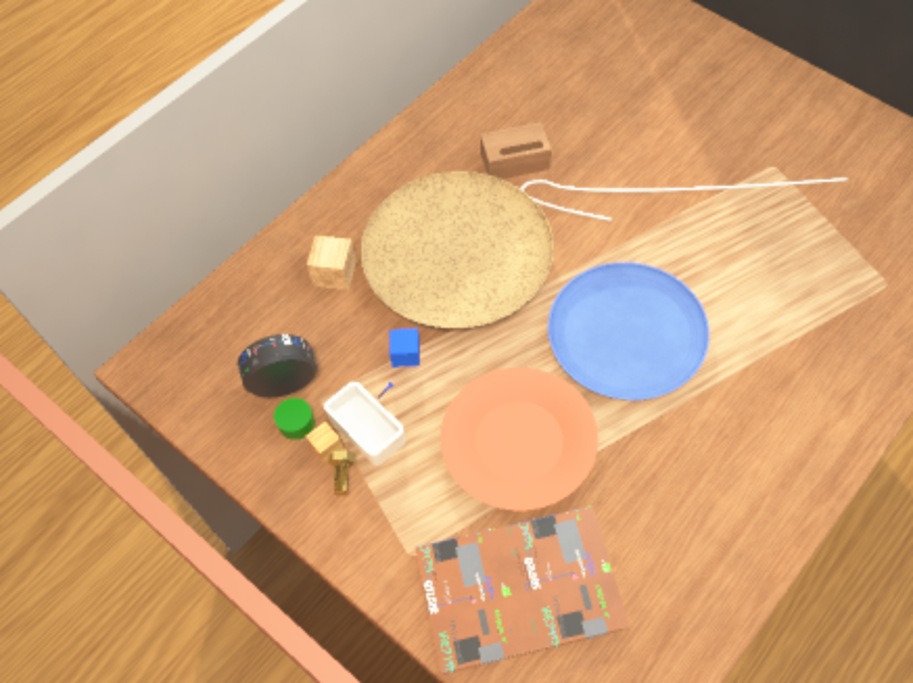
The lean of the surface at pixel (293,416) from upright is 89 degrees.
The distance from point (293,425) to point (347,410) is 6.5 centimeters.
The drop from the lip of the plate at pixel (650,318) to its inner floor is 1.2 centimeters.
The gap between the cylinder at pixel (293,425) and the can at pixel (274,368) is 1.6 centimeters.
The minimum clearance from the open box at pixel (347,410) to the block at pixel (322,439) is 0.9 centimeters.
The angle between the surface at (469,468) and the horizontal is 19 degrees.
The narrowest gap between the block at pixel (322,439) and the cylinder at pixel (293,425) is 1.3 centimeters.
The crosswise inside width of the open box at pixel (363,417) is 4.1 centimeters.
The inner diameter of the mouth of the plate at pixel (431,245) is 23.8 centimeters.
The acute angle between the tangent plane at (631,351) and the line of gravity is 90 degrees.
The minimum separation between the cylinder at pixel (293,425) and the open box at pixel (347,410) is 1.6 centimeters.
